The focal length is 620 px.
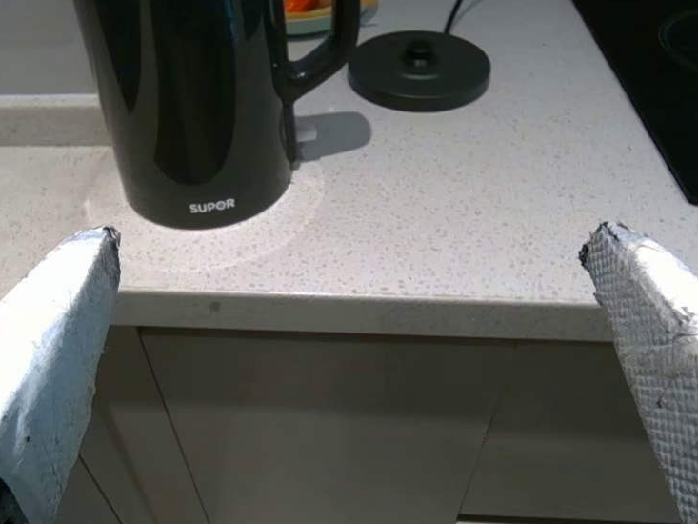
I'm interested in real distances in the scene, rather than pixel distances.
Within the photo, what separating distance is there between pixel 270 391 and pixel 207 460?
14.9 cm

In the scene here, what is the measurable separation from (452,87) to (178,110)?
0.30 meters

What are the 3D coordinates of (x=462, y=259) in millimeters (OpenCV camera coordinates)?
(80, -2, 450)

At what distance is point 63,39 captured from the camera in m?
0.48

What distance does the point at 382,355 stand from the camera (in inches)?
18.92

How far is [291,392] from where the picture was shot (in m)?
0.52

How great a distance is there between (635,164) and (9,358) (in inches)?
21.41

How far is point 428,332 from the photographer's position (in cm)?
43.9

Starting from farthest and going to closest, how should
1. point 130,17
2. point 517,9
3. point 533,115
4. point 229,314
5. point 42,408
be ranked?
point 517,9
point 533,115
point 229,314
point 130,17
point 42,408

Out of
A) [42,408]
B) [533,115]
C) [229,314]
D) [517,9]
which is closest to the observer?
[42,408]

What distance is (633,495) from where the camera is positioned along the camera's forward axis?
26.41 inches

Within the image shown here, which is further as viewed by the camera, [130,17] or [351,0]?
[351,0]

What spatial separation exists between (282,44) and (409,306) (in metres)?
0.20

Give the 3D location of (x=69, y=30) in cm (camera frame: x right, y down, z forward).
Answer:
(-22.2, -18.4, 47.8)

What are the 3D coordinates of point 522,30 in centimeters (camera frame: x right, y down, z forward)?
(19.2, -25.8, 71.1)

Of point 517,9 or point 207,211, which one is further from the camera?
point 517,9

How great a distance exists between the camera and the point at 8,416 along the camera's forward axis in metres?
0.08

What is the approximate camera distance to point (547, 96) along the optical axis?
2.010 feet

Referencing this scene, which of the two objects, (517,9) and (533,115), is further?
(517,9)

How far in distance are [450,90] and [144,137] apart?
30.5cm

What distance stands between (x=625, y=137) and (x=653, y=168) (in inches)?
1.78

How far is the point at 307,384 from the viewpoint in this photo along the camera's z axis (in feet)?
1.68

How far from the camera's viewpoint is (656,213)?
0.49 meters
